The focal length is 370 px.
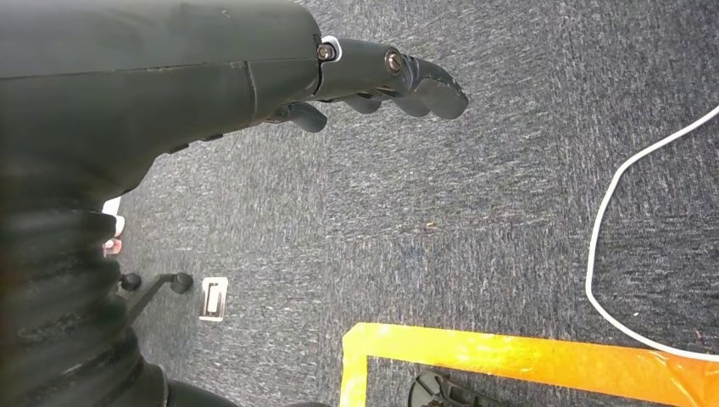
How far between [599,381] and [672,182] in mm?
250

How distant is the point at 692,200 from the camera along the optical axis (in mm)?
417

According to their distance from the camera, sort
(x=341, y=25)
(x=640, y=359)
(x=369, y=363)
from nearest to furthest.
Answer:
(x=640, y=359) → (x=369, y=363) → (x=341, y=25)

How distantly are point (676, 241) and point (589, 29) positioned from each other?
0.31 meters

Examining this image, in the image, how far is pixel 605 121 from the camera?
481 millimetres

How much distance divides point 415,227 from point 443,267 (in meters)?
0.08

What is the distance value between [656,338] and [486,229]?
0.22 metres

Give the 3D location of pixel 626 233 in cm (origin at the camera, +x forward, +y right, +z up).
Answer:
(44.0, 32.3, -3.4)

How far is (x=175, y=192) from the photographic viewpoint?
98.9 cm

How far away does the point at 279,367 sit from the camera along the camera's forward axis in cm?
66.6

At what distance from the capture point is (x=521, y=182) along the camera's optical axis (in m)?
0.52

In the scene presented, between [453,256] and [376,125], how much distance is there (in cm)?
28.0

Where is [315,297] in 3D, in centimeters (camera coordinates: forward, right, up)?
(65.7, -7.8, -16.3)

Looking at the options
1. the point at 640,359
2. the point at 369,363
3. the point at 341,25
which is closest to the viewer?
the point at 640,359

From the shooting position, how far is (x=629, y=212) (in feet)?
1.46

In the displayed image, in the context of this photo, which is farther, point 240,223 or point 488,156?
point 240,223

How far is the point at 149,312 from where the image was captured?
36.27 inches

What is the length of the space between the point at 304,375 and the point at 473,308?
1.046 ft

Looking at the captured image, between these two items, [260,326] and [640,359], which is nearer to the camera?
[640,359]

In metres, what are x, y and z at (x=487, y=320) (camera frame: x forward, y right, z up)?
(0.498, 0.174, -0.155)

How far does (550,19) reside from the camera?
0.56 meters

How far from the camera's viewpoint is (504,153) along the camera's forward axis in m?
0.54
